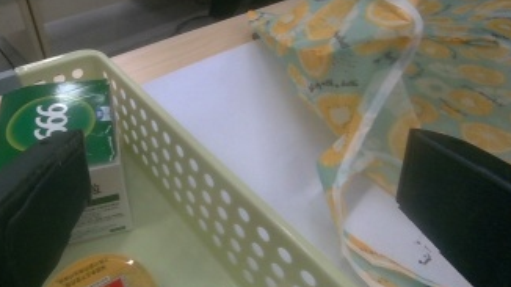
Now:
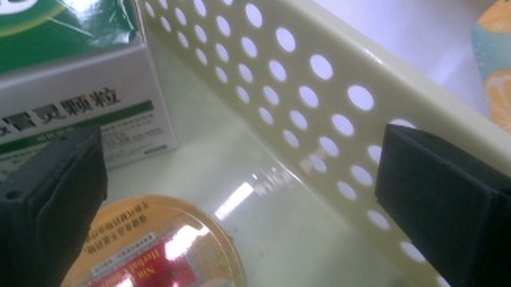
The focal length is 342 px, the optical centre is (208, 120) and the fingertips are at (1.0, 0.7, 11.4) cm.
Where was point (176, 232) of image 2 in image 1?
[123, 277]
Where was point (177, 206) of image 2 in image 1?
[126, 260]
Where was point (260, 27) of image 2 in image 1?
[183, 157]
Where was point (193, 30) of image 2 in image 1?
[151, 155]
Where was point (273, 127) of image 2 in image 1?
[194, 218]
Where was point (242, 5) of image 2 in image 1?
[174, 145]
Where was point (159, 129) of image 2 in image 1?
[121, 213]
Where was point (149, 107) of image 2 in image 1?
[117, 198]
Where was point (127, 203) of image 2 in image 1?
[94, 257]
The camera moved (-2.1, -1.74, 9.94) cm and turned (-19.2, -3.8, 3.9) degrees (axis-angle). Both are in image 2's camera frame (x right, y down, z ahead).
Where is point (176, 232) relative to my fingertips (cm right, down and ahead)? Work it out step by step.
Match in image 1: (123, 277)
Lens distortion: small
Corrected for the turn = (123, 277) rotated by (19.2, 3.8, -3.9) degrees = (159, 156)
Parallax in y = 156 − 232 = -76 px
Pixels from centre = 156 − 120 = 36 px
Depth = (focal length × move down − pixels from centre × move ahead) ÷ parallax = (342 × (-1.74) − 36 × 9.94) ÷ (-76) = (-595.08 − 357.84) ÷ (-76) = -952.92 ÷ (-76) = 12.5 cm
Right of the camera = (x − centre x) × depth ÷ focal length = (176 − 208) × 12.5 ÷ 342 = -1.2 cm
Down from the camera = (y − centre y) × depth ÷ focal length = (232 − 120) × 12.5 ÷ 342 = 4.1 cm
Offset = (right, down, depth) − fingertips = (-1.2, 4.1, 12.5) − (1.0, 0.7, 11.4) = (-2.2, 3.4, 1.1) cm
Between the fingers? no
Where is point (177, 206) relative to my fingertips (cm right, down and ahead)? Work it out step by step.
Match in image 1: (126, 260)
Lens distortion: small
Corrected for the turn = (126, 260) rotated by (19.2, 3.8, -3.9) degrees = (160, 141)
Parallax in y = 141 − 206 = -65 px
Pixels from centre = 141 − 120 = 21 px
Depth = (focal length × move down − pixels from centre × move ahead) ÷ parallax = (342 × (-1.74) − 21 × 9.94) ÷ (-65) = (-595.08 − 208.74) ÷ (-65) = -803.82 ÷ (-65) = 12.4 cm
Right of the camera = (x − centre x) × depth ÷ focal length = (177 − 208) × 12.4 ÷ 342 = -1.1 cm
Down from the camera = (y − centre y) × depth ÷ focal length = (206 − 120) × 12.4 ÷ 342 = 3.1 cm
Offset = (right, down, depth) − fingertips = (-1.1, 3.1, 12.4) − (1.0, 0.7, 11.4) = (-2.1, 2.4, 1.0) cm
Between the fingers? no
